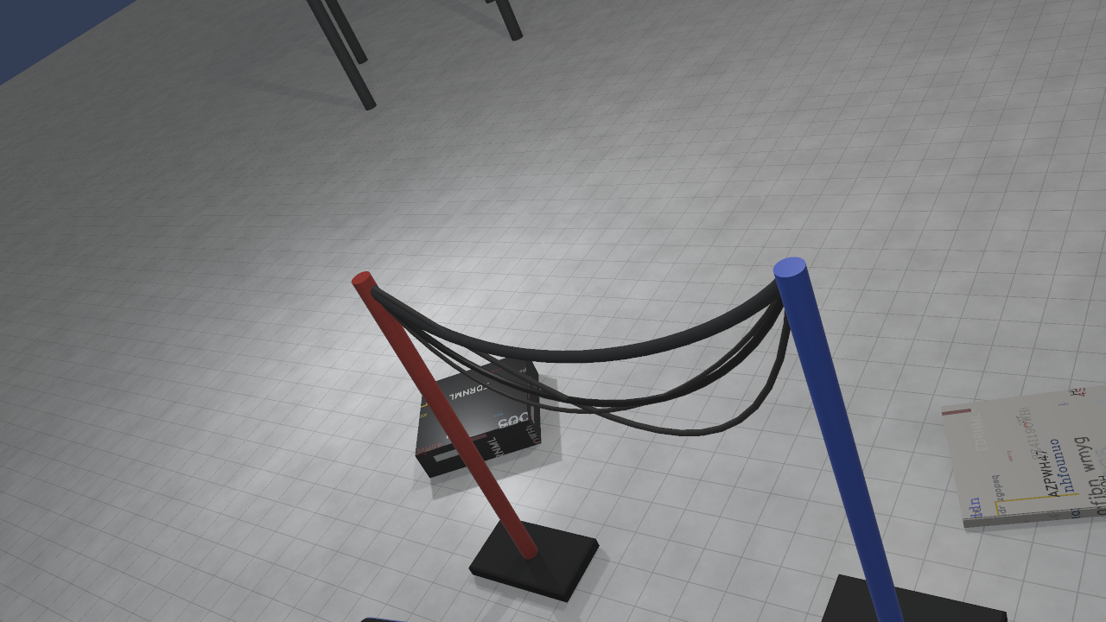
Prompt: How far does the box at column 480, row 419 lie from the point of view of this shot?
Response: Around 107.2 centimeters

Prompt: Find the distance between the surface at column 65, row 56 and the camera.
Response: Around 444.2 centimeters

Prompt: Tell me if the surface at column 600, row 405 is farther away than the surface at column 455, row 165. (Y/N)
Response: N

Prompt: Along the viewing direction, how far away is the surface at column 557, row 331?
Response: Around 122.1 centimeters

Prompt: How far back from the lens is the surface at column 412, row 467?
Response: Around 111.6 centimeters

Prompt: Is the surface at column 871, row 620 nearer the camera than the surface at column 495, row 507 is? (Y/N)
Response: Y

